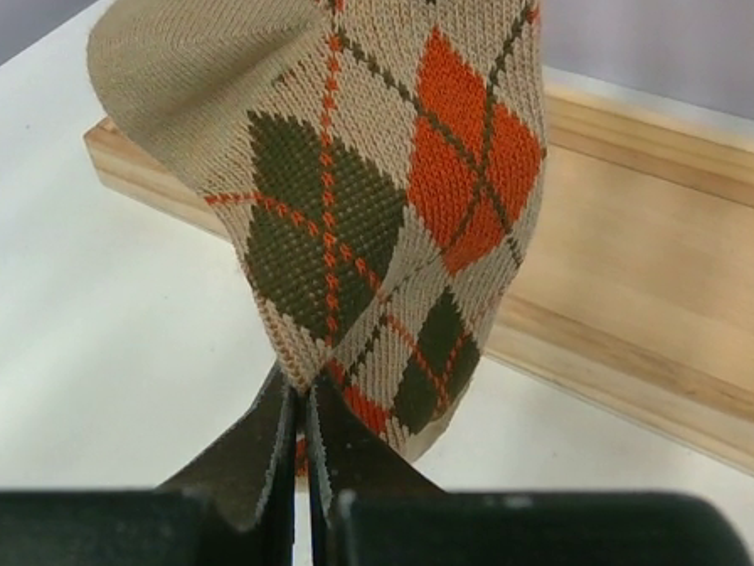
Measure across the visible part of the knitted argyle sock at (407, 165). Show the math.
True size ≈ 7.7 cm
Endpoints: (167, 165), (541, 165)
Size in pixels = 541 - 167 = 374 px
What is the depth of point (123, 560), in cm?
3.2
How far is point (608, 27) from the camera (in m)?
0.606
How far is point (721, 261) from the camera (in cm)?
46.5
